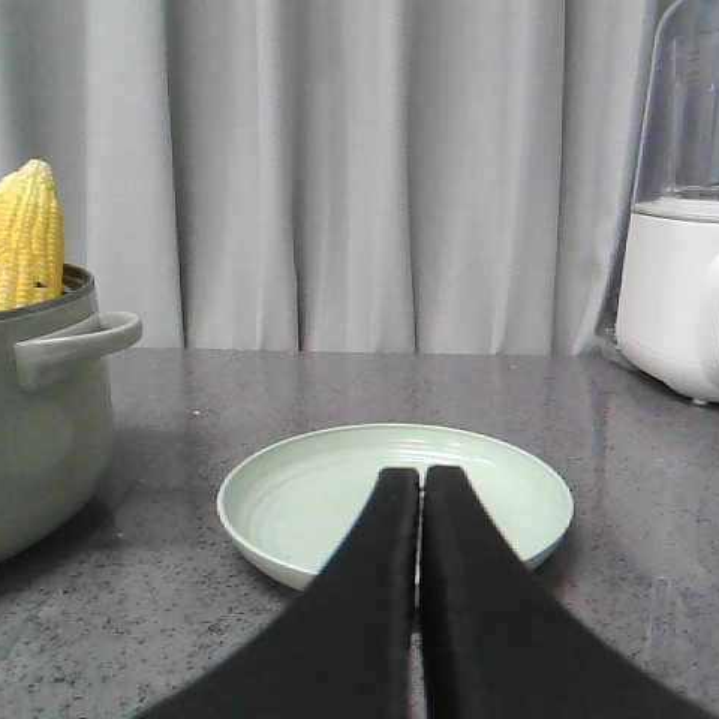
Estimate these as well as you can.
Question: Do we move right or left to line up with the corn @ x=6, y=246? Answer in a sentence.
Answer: To reach the corn @ x=6, y=246, the hand has to go left.

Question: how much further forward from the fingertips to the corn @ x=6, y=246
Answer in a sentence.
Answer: Counting only the direction the gripper points, the corn @ x=6, y=246 is ahead of the jaw tips by 12 inches.

